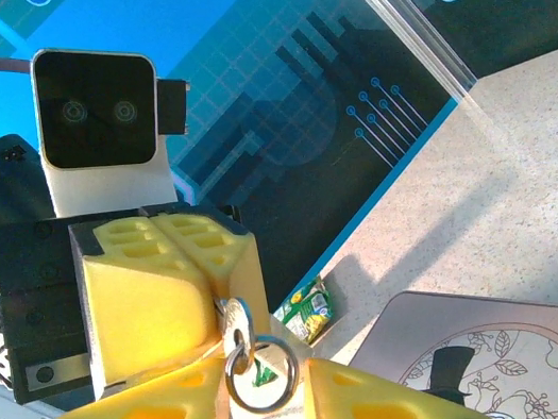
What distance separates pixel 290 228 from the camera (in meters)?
0.766

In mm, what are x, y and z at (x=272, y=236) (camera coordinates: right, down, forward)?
(-12, 50, 758)

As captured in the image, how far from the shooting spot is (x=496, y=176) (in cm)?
51.1

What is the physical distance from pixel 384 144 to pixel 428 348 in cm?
58.9

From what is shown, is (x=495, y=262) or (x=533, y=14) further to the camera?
(x=533, y=14)

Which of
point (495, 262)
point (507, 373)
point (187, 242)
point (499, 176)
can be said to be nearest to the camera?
point (187, 242)

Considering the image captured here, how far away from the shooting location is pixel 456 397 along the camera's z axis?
0.226 meters

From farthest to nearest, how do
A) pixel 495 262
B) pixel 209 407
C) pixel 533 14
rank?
pixel 533 14 → pixel 495 262 → pixel 209 407

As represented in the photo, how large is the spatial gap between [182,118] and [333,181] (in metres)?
0.626

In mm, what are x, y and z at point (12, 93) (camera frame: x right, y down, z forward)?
(-422, -185, 641)

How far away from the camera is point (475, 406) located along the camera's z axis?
0.700ft

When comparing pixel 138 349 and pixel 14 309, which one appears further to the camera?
pixel 14 309

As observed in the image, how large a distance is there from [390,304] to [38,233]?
26.5 centimetres

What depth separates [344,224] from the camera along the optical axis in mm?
794

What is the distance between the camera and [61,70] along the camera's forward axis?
14.5 cm

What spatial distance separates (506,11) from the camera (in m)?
0.661

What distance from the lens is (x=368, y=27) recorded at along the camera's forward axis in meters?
0.787

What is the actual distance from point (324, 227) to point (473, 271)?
1.249ft

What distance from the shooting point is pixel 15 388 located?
14.2cm

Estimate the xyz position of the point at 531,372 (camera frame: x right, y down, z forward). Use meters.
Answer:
(0.124, 0.080, 0.204)

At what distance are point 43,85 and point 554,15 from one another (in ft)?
2.318

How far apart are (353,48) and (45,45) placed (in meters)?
0.527

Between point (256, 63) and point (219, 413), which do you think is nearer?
point (219, 413)
